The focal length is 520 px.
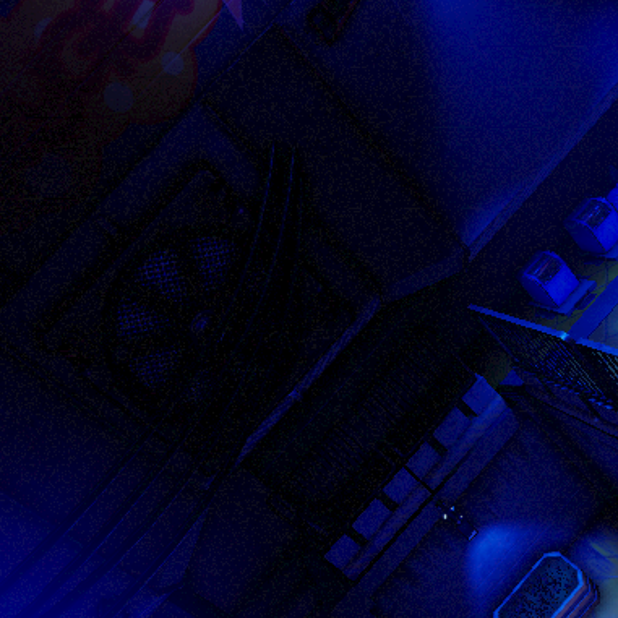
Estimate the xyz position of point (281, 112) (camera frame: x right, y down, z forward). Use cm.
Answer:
(-55, -354, 918)

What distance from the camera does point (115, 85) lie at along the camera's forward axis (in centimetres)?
959

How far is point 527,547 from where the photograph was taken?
13.2 meters

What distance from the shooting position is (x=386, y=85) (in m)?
9.08

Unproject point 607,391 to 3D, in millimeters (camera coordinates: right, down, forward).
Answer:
(4678, 1291, 9042)

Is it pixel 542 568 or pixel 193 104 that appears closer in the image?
pixel 193 104

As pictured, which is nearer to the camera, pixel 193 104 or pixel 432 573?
pixel 193 104

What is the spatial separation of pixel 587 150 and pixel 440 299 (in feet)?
17.8

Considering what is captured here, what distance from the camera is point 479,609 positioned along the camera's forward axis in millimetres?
13061

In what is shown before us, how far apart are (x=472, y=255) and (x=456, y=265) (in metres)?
0.43

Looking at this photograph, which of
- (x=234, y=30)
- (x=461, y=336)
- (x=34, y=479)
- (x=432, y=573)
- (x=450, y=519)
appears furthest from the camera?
(x=461, y=336)

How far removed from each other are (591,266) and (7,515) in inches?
530

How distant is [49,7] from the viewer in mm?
8883

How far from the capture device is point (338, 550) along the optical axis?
37.1 feet

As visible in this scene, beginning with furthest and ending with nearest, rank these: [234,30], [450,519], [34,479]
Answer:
[450,519]
[234,30]
[34,479]

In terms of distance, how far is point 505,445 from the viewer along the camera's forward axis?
40.3ft

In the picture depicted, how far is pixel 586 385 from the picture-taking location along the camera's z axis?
31.4 ft

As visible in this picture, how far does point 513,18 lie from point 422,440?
8.38 metres

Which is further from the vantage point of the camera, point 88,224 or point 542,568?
point 542,568

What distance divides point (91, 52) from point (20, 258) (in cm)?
423

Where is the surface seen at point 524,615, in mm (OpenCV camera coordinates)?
(4668, 6786, 12573)

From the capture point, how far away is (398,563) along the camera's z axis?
11.7m

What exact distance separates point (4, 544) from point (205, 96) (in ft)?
28.1
